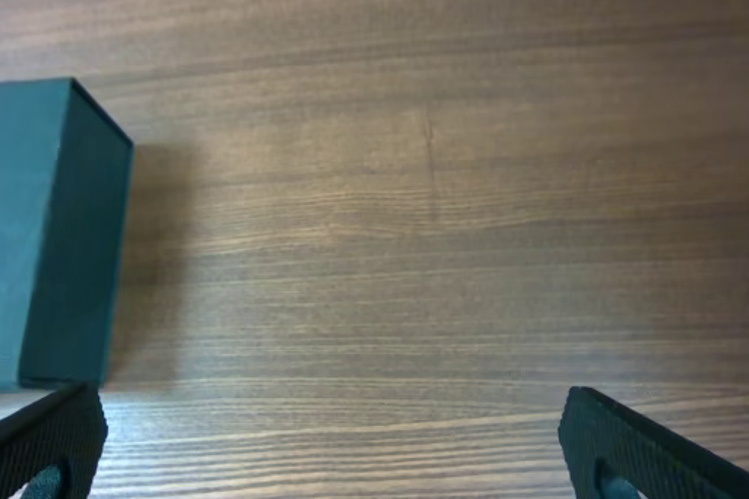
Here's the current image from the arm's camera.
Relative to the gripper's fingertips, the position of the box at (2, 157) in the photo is higher.
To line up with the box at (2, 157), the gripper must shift left.
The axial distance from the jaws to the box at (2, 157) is 194 millimeters.
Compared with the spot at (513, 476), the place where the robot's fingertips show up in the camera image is higher.
